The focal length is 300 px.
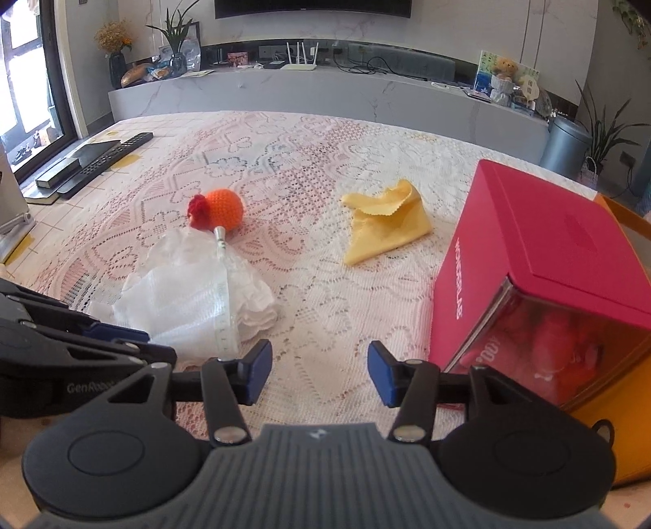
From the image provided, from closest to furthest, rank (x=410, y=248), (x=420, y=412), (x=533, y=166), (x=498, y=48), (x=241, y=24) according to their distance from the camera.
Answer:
(x=420, y=412) → (x=410, y=248) → (x=533, y=166) → (x=498, y=48) → (x=241, y=24)

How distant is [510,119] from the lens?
126.3cm

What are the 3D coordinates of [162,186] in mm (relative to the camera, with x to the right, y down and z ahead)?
(-210, -117, 352)

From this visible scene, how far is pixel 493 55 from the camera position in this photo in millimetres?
1194

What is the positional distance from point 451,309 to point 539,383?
75 millimetres

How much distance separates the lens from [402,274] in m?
0.255

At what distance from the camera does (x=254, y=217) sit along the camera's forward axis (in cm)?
30.3

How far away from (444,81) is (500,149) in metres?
0.534

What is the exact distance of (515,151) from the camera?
1371 mm

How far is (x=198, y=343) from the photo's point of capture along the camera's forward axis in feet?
0.583

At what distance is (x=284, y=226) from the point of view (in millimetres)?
293

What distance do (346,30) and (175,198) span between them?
1724 mm

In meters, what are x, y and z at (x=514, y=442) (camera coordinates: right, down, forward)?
(0.040, 0.035, 0.047)

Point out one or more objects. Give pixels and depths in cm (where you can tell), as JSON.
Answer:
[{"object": "black remote", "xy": [110, 157], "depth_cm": 41.3}, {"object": "lace-covered bench", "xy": [326, 285]}, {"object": "folded yellow cloth", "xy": [387, 222], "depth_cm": 29.3}, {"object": "pink WONDERLAB box", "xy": [541, 261], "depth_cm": 10.3}]

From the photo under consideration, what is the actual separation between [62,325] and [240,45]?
7.075 ft

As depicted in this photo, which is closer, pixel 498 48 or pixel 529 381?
pixel 529 381

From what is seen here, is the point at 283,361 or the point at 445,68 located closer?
the point at 283,361

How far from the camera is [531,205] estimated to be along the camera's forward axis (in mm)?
131
